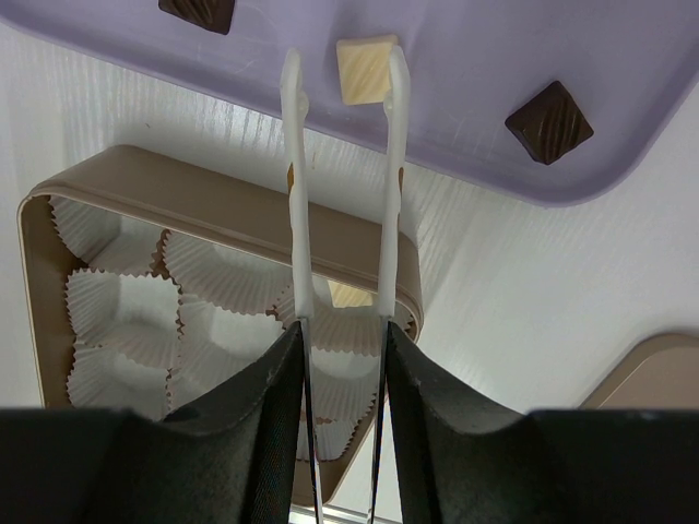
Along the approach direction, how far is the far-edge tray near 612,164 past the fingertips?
8.2cm

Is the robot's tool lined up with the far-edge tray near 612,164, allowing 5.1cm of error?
Nope

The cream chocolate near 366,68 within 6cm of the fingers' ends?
Nope

